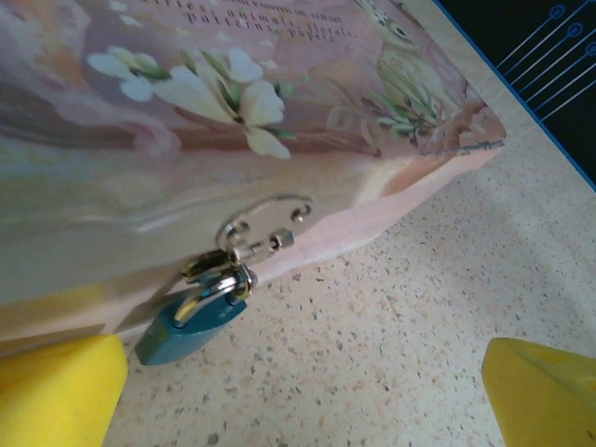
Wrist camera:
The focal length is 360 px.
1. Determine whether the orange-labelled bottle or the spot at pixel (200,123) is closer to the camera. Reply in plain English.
This photo doesn't show any orange-labelled bottle.
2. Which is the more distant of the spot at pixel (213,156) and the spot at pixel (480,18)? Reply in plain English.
Looks like the spot at pixel (480,18).
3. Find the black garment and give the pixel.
I don't see a black garment.
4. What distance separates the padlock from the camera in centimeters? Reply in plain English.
9.3 centimeters.
